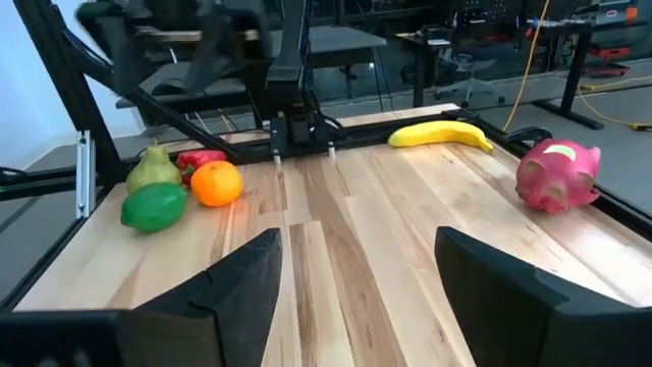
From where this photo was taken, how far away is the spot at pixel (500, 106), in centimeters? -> Looks like 326.0 centimeters.
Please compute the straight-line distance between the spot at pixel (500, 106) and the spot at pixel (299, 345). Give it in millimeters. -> Estimated: 3527 millimeters.
